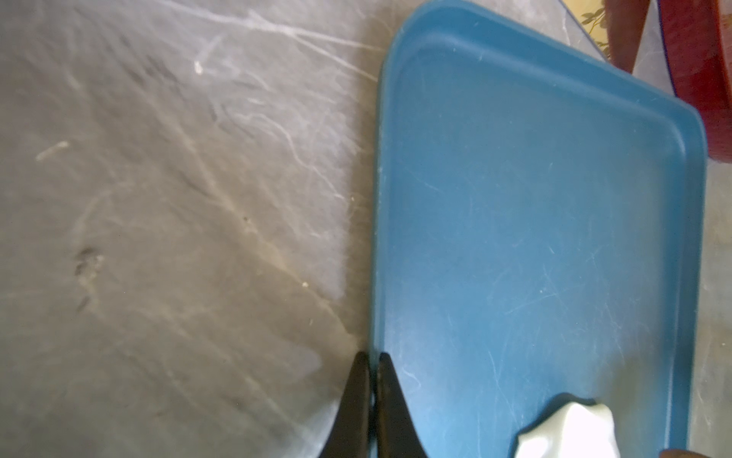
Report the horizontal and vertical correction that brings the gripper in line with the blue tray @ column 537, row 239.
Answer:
Right by 9 centimeters / up by 2 centimeters
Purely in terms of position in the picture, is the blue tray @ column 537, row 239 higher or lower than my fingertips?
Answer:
Higher
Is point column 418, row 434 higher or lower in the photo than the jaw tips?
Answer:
Lower
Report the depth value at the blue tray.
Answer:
13 centimeters
